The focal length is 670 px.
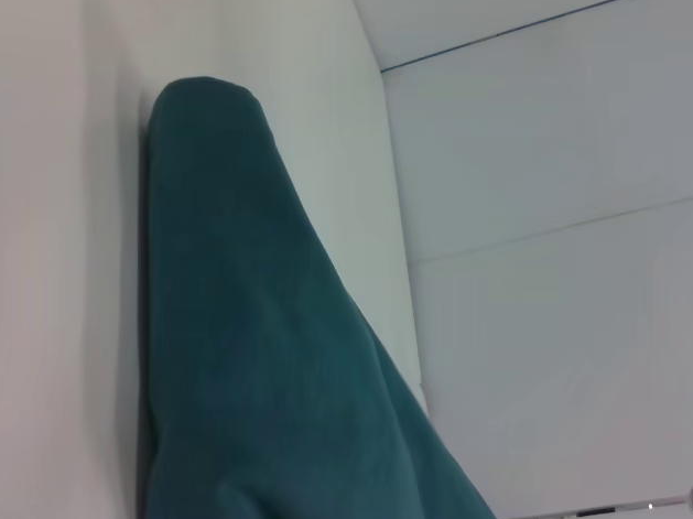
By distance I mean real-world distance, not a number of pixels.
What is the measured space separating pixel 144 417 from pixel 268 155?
118 mm

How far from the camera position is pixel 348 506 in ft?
0.880

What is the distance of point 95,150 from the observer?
0.273 m

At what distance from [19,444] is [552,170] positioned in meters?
0.882

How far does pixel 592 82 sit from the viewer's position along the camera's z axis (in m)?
1.006

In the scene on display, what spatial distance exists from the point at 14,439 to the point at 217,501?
7.4cm

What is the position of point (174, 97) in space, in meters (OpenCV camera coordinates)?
(-0.075, -0.071, 0.295)

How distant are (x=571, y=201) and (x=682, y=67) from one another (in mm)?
254

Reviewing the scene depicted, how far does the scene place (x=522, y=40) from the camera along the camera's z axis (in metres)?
1.082

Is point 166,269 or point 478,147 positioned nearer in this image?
point 166,269

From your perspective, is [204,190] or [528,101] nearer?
[204,190]

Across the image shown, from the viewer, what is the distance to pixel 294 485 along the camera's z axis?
25.5 centimetres

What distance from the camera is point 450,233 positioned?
99.2 centimetres

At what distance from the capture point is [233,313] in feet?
0.856

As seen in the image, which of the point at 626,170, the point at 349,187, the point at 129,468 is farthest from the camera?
the point at 626,170

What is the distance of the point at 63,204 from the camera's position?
0.805 ft

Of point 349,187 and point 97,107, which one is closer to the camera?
point 97,107

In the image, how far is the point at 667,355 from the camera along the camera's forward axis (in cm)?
81.4

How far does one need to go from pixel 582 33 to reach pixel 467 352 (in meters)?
0.531

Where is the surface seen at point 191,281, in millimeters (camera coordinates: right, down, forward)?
(-61, 9, 265)

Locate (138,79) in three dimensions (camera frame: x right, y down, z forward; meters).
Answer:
(-0.099, -0.085, 0.321)

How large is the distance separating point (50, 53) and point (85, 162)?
4.3 centimetres

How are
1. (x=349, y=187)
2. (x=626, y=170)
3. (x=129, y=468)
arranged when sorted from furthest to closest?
(x=626, y=170) > (x=349, y=187) > (x=129, y=468)
